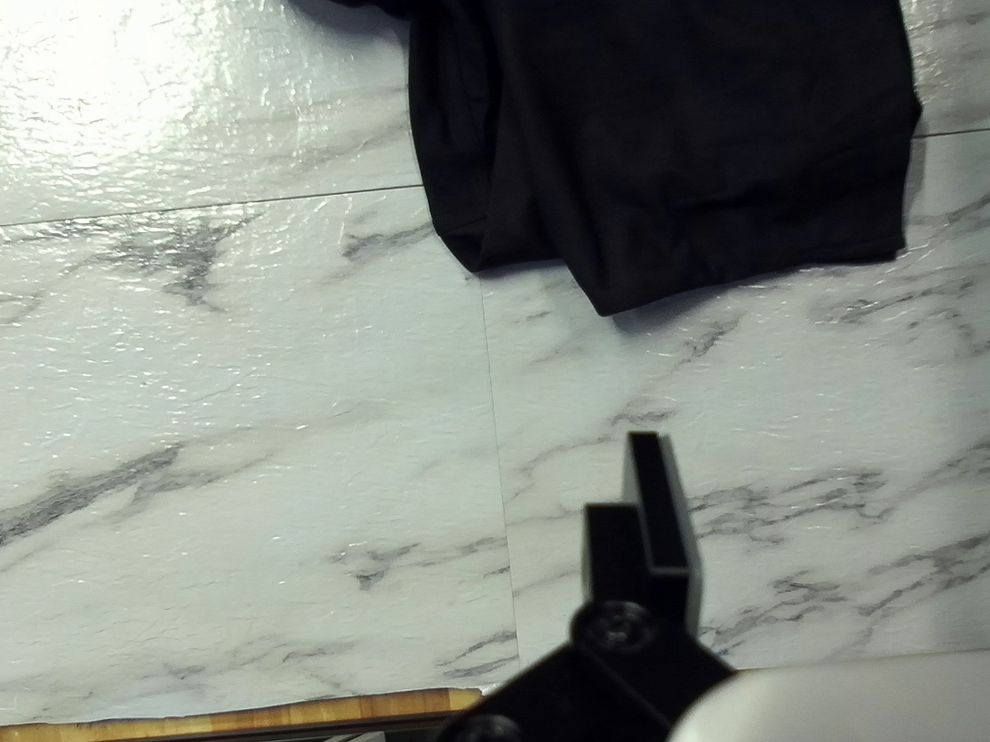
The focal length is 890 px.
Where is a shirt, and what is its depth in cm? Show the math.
Position in the image: (701, 143)
Endpoints: (416, 153), (910, 153)
Span in pixels = 910 - 416 = 494 px
Physical span: about 24.8 cm
Distance from the camera = focal length * physical span / span in pixels = 890 * 24.8 / 494 = 44.7 cm
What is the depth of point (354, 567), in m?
0.485
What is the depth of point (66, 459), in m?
0.475
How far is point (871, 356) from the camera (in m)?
0.470
